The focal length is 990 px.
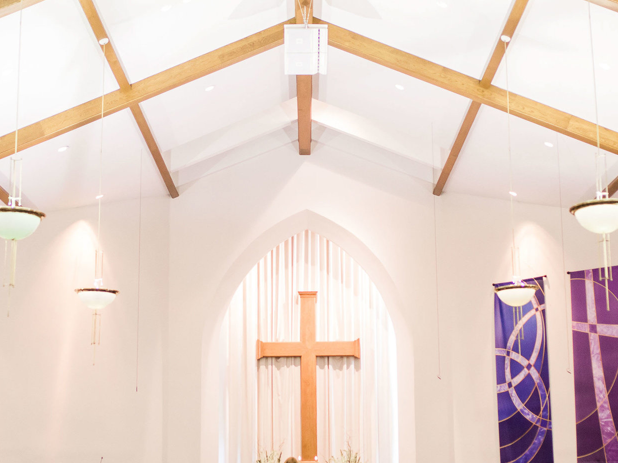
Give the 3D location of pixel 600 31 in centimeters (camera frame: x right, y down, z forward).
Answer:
(267, -184, 916)

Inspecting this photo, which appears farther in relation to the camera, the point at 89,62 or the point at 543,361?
the point at 543,361

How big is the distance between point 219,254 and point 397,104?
3.60m

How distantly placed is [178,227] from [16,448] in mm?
3865

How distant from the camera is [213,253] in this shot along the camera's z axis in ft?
47.6

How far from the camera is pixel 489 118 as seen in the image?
38.9 ft

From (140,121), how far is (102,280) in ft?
9.20

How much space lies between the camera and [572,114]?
11136mm

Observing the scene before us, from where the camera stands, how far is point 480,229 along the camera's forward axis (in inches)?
561

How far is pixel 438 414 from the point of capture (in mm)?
13862

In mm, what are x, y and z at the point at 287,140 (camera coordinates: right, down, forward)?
(-323, -1369, 14868)

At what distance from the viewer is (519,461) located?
13.3m

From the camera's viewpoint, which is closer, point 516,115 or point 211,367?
point 516,115

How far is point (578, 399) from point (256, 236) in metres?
5.06

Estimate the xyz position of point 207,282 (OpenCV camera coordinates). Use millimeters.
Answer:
(-1492, 746, 14403)

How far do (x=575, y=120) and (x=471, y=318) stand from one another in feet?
12.8

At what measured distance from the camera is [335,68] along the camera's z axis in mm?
12486

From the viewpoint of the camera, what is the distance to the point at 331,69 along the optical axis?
495 inches

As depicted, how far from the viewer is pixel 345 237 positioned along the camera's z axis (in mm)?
14729

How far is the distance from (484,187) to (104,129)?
5369mm

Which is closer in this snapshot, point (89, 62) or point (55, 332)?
point (89, 62)
